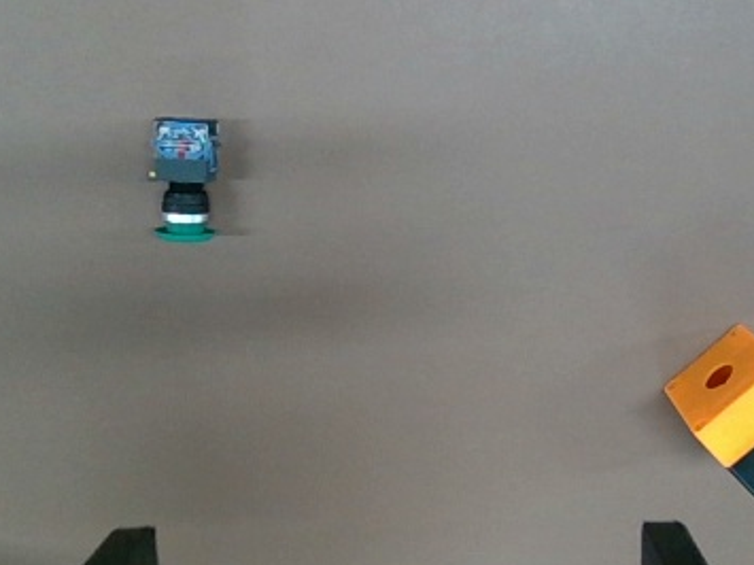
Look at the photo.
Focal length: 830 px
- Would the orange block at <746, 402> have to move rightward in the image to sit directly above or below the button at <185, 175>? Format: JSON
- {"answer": "no"}
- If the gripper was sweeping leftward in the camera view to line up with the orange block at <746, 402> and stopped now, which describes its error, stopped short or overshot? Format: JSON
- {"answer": "overshot"}
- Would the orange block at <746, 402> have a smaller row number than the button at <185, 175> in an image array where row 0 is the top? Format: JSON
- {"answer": "no"}
